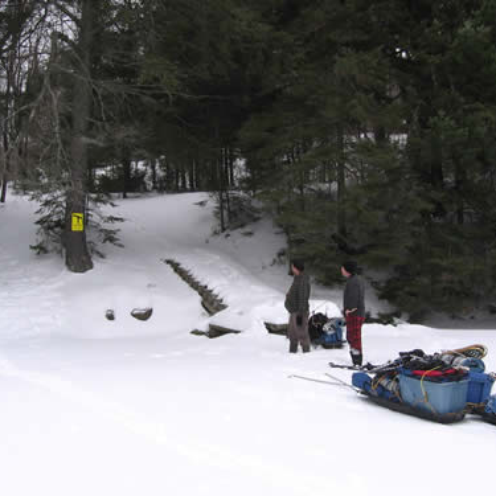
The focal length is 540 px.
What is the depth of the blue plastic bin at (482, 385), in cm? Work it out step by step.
Edges: (480, 371), (480, 404)
Real span ~ 33.6 cm
Span in pixels = 404 - 371 = 33 px
Depth = focal length * real span / span in pixels = 540 * 33.6 / 33 = 549.8 cm
